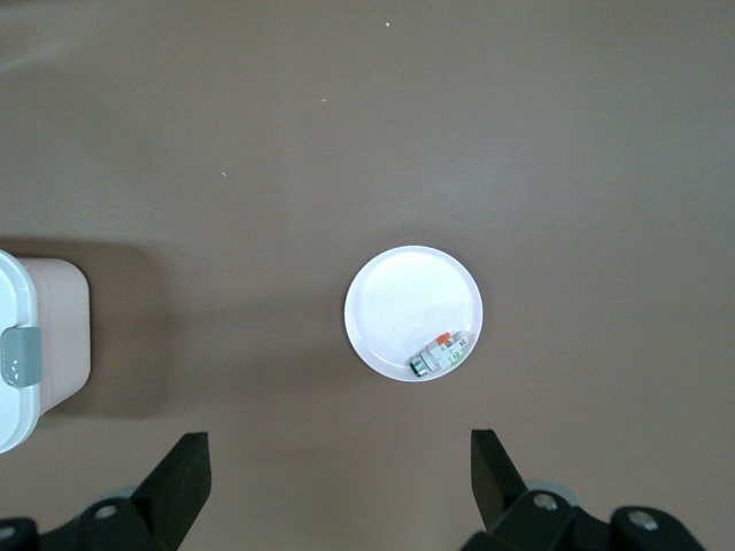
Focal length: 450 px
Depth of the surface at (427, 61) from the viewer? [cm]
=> 58.1
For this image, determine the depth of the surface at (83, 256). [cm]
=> 62.3
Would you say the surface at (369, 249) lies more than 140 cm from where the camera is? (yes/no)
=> No.
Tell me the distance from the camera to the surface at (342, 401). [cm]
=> 62.8
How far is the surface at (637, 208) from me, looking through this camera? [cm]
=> 58.7
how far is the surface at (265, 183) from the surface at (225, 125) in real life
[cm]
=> 9.4
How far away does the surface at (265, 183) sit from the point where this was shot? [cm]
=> 60.4
